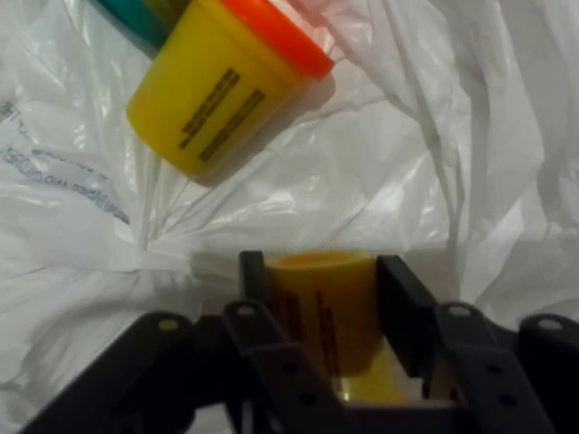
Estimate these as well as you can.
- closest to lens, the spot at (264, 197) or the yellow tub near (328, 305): The yellow tub near (328, 305)
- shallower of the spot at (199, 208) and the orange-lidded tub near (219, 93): The orange-lidded tub near (219, 93)
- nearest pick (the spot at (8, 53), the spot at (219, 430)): The spot at (8, 53)
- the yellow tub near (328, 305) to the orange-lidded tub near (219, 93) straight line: 7 cm
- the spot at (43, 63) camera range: 18 cm
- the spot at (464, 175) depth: 18 cm
